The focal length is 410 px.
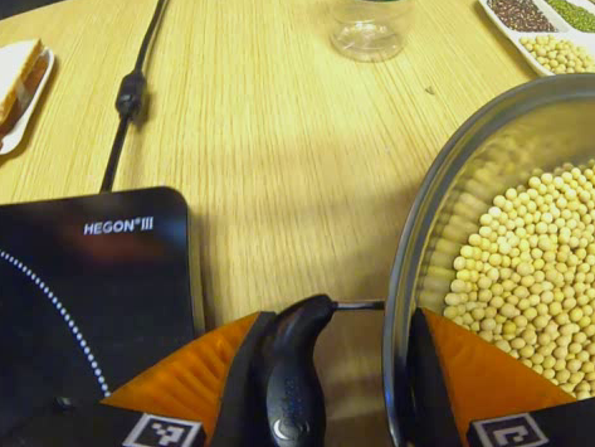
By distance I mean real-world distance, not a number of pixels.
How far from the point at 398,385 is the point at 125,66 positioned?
288 mm

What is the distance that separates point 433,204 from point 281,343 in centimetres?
7.3

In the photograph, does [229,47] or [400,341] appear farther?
[229,47]

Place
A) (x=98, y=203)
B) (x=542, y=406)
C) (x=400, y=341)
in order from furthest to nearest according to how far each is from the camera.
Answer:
(x=98, y=203) > (x=400, y=341) > (x=542, y=406)

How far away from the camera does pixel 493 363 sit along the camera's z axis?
0.329ft

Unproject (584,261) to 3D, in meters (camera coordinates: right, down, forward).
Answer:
(0.143, 0.030, 0.165)

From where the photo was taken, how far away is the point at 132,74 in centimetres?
22.2

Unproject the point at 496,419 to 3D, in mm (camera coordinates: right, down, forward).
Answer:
(42, 53, 72)

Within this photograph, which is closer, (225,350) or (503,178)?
(225,350)

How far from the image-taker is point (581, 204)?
177 millimetres

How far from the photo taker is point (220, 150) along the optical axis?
0.22m

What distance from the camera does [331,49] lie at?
0.26m

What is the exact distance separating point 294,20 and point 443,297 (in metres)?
0.25

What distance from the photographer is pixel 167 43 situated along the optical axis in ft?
0.89

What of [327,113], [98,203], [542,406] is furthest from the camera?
[327,113]

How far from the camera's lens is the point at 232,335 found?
0.13 metres

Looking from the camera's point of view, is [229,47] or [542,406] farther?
[229,47]

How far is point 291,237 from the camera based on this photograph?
195 mm

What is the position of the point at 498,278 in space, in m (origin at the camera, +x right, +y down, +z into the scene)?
(0.093, 0.033, 0.169)

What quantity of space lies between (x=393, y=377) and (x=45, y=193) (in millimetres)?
218

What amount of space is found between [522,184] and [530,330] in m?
0.09

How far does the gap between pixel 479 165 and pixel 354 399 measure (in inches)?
5.09

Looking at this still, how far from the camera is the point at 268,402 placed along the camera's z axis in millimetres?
103
